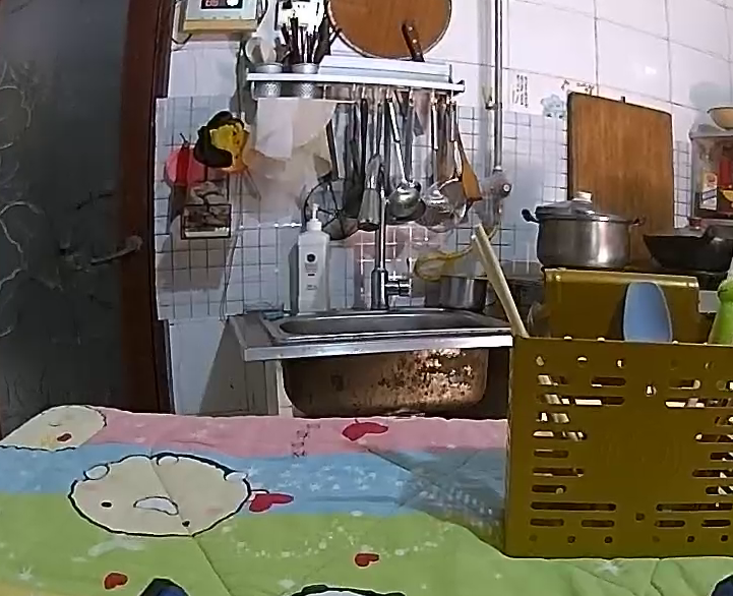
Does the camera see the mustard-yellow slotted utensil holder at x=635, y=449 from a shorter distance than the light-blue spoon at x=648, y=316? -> Yes.
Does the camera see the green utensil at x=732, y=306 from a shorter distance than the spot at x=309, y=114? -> Yes.
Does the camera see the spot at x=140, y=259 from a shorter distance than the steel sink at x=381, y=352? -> No.
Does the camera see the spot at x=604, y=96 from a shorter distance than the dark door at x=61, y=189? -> No.
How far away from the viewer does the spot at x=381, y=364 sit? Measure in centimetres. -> 124.7
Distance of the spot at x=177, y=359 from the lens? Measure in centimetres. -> 163.8
